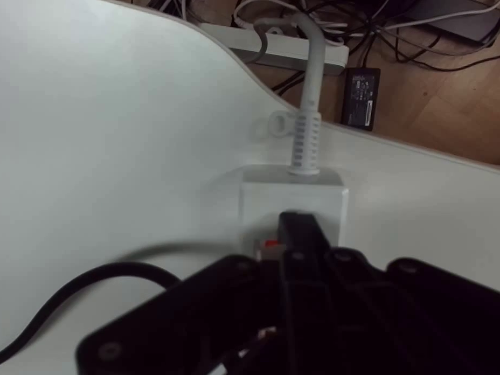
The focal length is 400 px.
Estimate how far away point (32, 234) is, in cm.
23.3
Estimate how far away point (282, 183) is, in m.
0.175
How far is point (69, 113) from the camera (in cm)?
20.9
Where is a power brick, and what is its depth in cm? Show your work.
Location: (360, 100)
Edges: (343, 96), (377, 100)
Apparent size = √((377 − 343)² + (100 − 96)²) = 34 px
True size ≈ 7.3 cm
Depth = focal length × true size ÷ apparent size = 400 × 7.3 ÷ 34 = 85.9 cm
